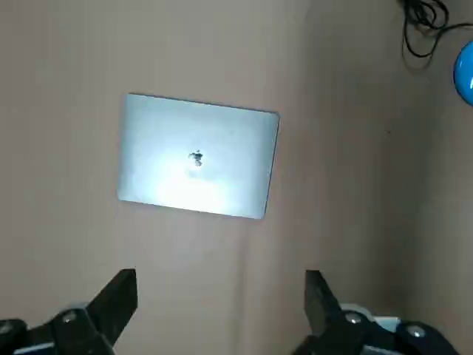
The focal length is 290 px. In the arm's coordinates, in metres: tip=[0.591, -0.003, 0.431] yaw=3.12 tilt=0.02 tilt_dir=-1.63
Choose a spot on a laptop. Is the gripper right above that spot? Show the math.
Laptop: at (222, 178)
Where the gripper would land: (237, 184)
Error right in the image ≈ -0.029 m
Error up in the image ≈ 0.011 m
Image right, in the arm's axes = (cos(yaw), sin(yaw)) = (cos(3.12), sin(3.12)) = (-1.000, 0.022)
Image up, in the arm's axes = (-sin(yaw), cos(yaw)) = (-0.022, -1.000)
Move = error right × image right + error up × image up = -0.029 × (-1.000, 0.022) + 0.011 × (-0.022, -1.000) = (0.029, -0.012) m
Goal = tip + move = (0.591, -0.003) + (0.029, -0.012) = (0.620, -0.015) m
Length of the move = √(0.029² + (-0.012)²) = 0.031 m
Lined up (within 0.02 m)? 0.031 ≥ 0.02, so no
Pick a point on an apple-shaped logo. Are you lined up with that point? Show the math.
Apple-shaped logo: at (196, 157)
Where the gripper would land: (237, 184)
Error right in the image ≈ -0.082 m
Error up in the image ≈ 0.053 m
Image right, in the arm's axes = (cos(yaw), sin(yaw)) = (cos(3.12), sin(3.12)) = (-1.000, 0.022)
Image up, in the arm's axes = (-sin(yaw), cos(yaw)) = (-0.022, -1.000)
Move = error right × image right + error up × image up = -0.082 × (-1.000, 0.022) + 0.053 × (-0.022, -1.000) = (0.081, -0.055) m
Goal = tip + move = (0.591, -0.003) + (0.081, -0.055) = (0.672, -0.058) m
Length of the move = √(0.081² + (-0.055)²) = 0.098 m
Lined up (within 0.02 m)? 0.098 ≥ 0.02, so no
